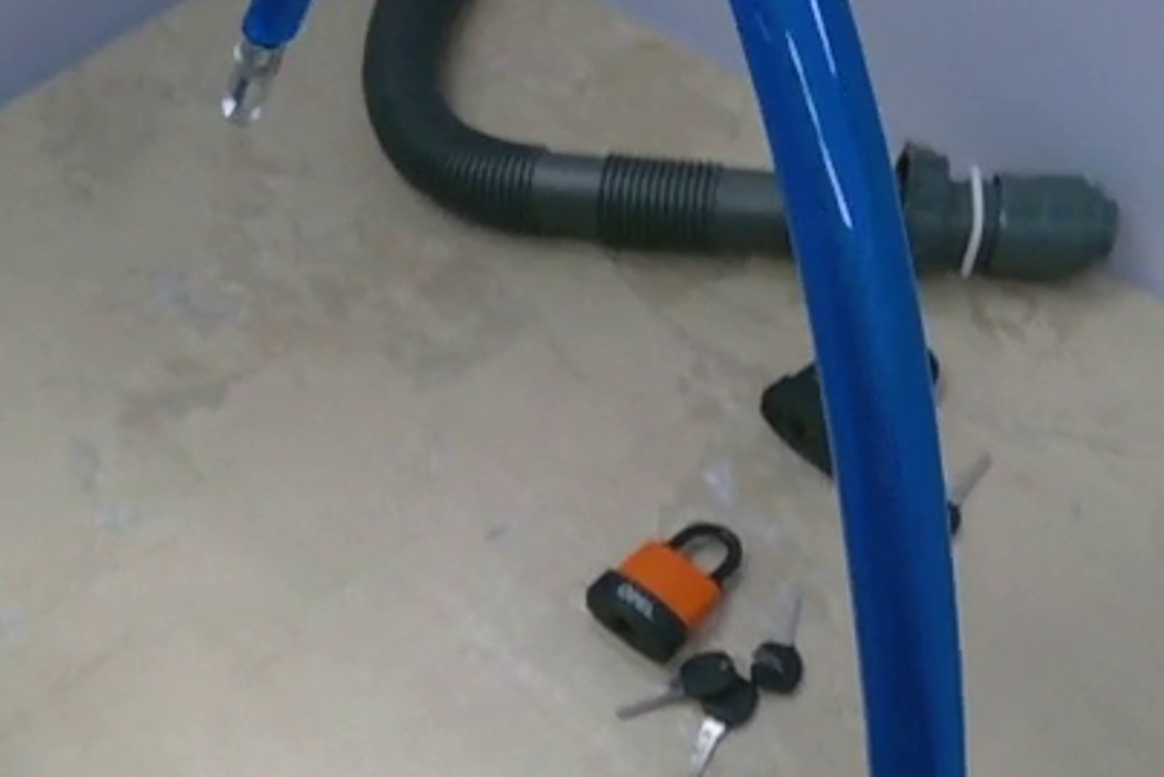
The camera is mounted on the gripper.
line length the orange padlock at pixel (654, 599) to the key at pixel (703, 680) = 4cm
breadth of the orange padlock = 4cm
